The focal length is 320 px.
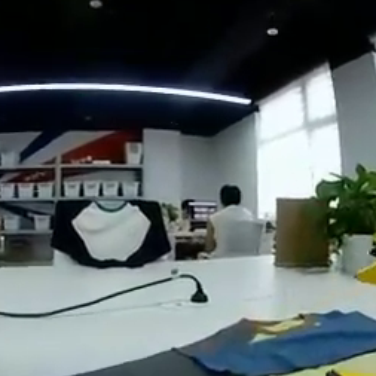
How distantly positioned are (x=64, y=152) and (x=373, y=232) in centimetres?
508.6

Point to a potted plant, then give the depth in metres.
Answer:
(357, 205), 0.945 metres

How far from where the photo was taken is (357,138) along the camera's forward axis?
2778 mm

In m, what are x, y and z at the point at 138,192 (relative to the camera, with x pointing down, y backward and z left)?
(0.070, -5.286, 0.831)

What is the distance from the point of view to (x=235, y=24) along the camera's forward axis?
279.0cm

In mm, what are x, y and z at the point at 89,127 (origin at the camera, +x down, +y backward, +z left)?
(-1116, -5287, 1700)

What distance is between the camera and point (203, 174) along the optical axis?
5678 millimetres

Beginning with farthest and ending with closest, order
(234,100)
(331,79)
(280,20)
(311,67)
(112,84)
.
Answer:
(234,100) → (112,84) → (311,67) → (331,79) → (280,20)

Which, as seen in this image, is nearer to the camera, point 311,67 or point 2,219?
point 311,67

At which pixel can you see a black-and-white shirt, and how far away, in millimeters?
(110, 230), 1225 millimeters

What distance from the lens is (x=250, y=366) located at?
318 mm

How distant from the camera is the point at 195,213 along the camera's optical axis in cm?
363.9

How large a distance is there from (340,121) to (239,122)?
232.1cm

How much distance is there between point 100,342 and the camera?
15.55 inches

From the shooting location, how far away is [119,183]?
5196 mm

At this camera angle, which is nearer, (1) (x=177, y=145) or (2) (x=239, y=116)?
(2) (x=239, y=116)

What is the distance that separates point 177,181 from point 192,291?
4.813m

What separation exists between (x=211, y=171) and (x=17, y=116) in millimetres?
3651

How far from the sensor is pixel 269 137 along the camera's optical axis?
4.409m
